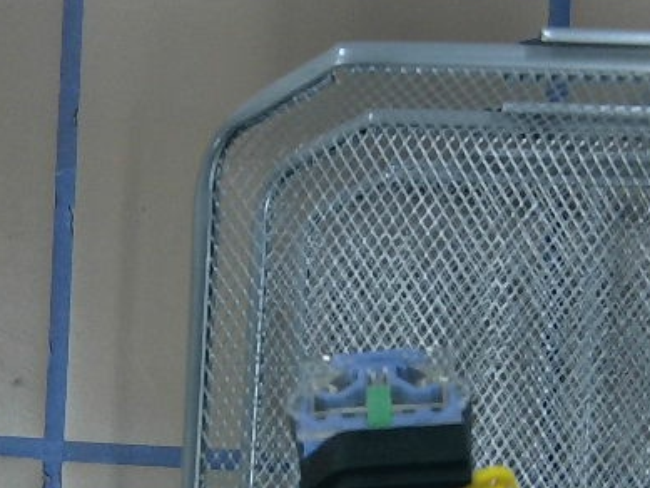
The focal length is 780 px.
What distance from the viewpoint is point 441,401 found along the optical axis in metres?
0.160

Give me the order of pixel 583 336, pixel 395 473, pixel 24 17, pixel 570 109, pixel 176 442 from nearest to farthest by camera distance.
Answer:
1. pixel 395 473
2. pixel 570 109
3. pixel 583 336
4. pixel 176 442
5. pixel 24 17

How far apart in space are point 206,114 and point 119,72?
0.048 meters

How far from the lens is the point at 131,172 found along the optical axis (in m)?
0.382

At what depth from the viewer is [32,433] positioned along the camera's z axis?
0.374 meters

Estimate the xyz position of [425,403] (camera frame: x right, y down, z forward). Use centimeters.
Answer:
(2.1, 3.3, 15.9)

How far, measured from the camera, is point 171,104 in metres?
0.383

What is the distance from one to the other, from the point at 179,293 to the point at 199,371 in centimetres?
15.9

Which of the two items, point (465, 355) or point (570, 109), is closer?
point (570, 109)

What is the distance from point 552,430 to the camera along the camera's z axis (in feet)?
1.124

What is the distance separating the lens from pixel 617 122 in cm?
25.2

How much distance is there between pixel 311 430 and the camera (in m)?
0.159

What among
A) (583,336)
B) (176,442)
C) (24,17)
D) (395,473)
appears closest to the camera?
(395,473)

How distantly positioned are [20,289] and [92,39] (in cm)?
12.7

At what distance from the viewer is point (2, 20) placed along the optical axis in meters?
0.393

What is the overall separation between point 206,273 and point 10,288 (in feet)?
0.669

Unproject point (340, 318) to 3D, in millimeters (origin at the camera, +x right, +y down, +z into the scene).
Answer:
(7, 34, 357)

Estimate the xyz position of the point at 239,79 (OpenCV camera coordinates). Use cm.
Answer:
(-4.1, -7.9, 38.2)

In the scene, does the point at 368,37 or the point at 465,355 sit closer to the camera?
the point at 465,355

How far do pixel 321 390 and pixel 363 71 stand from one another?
7.9 cm

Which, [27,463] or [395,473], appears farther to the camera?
[27,463]

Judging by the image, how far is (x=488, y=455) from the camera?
0.341 metres

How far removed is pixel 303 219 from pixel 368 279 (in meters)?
0.043
